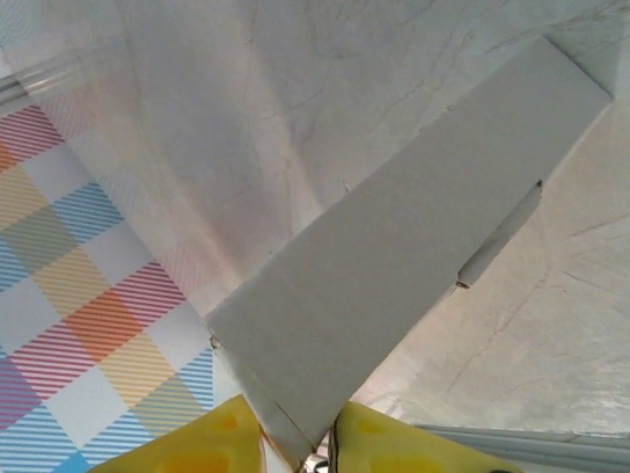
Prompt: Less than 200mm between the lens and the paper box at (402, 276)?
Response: yes

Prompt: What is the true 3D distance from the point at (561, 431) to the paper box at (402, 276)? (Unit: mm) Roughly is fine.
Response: 195mm

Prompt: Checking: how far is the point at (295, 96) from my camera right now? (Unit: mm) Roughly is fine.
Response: 236mm

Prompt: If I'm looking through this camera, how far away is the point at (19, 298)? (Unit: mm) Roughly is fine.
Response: 670mm

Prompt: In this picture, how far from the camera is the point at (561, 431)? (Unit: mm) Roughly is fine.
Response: 229mm

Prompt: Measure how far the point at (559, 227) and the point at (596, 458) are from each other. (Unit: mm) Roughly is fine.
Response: 151mm

